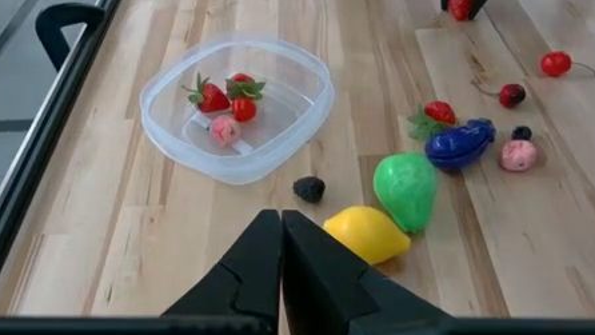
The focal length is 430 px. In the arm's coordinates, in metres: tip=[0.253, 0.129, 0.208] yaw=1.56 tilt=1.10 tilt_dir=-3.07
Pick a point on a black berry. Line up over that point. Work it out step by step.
Black berry: at (307, 187)
Where the gripper would land: below the picture
Gap right in the picture ≈ 0.008 m
Gap up in the picture ≈ 0.179 m
Picture right, in the arm's axes = (cos(yaw), sin(yaw)) = (cos(1.56), sin(1.56)) = (0.011, 1.000)
Picture up, in the arm's axes = (-sin(yaw), cos(yaw)) = (-1.000, 0.011)
Move = gap right · picture right + gap up · picture up = 0.008 · (0.011, 1.000) + 0.179 · (-1.000, 0.011) = (-0.179, 0.010) m
Goal = tip + move = (0.253, 0.129) + (-0.179, 0.010) = (0.074, 0.139) m
Distance to move = √((-0.179)² + 0.010²) = 0.179 m
Lined up already (within 0.02 m)? 0.179 ≥ 0.02, so no
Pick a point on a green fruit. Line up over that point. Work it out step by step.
Green fruit: at (406, 175)
Where the gripper would land: below the picture
Gap right in the picture ≈ 0.084 m
Gap up in the picture ≈ 0.155 m
Picture right, in the arm's axes = (cos(yaw), sin(yaw)) = (cos(1.56), sin(1.56)) = (0.011, 1.000)
Picture up, in the arm's axes = (-sin(yaw), cos(yaw)) = (-1.000, 0.011)
Move = gap right · picture right + gap up · picture up = 0.084 · (0.011, 1.000) + 0.155 · (-1.000, 0.011) = (-0.154, 0.086) m
Goal = tip + move = (0.253, 0.129) + (-0.154, 0.086) = (0.099, 0.215) m
Distance to move = √((-0.154)² + 0.086²) = 0.176 m
Lined up already (within 0.02 m)? 0.176 ≥ 0.02, so no
